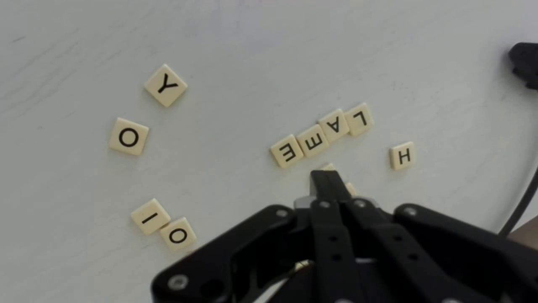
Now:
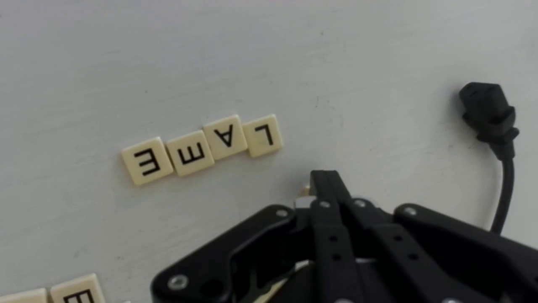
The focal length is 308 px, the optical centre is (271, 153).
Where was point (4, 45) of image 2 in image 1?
[196, 95]
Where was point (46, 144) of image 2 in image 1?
[227, 152]
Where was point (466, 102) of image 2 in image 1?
[515, 60]
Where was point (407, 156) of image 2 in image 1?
[467, 112]
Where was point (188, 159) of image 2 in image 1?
[312, 145]
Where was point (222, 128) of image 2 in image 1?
[331, 120]
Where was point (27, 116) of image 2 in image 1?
[214, 137]
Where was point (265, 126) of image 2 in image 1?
[360, 112]
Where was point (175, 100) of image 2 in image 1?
[298, 107]
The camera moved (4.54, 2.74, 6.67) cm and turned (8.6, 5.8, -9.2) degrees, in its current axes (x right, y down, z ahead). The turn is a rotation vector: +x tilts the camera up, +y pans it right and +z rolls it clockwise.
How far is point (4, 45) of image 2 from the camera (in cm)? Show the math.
Same point in image 1: (196, 95)
Lens distortion: small
Corrected for the turn = (196, 95) rotated by (-8.6, -5.8, 9.2) degrees = (171, 127)
Parallax in x = 171 - 4 = 167 px
Pixels from centre = 171 - 271 = -100 px
Depth = (focal length · move right - pixels from centre · move ahead) / parallax = (308 · 4.54 - (-100) · 6.67) / 167 = (1398.32 - (-667)) / 167 = 2065.32 / 167 = 12.4 cm
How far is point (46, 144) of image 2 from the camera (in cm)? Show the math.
Same point in image 1: (227, 152)
Lens distortion: small
Corrected for the turn = (227, 152) rotated by (-8.6, -5.8, 9.2) degrees = (191, 189)
Parallax in x = 191 - 46 = 145 px
Pixels from centre = 191 - 271 = -80 px
Depth = (focal length · move right - pixels from centre · move ahead) / parallax = (308 · 4.54 - (-80) · 6.67) / 145 = (1398.32 - (-533.6)) / 145 = 1931.92 / 145 = 13.3 cm
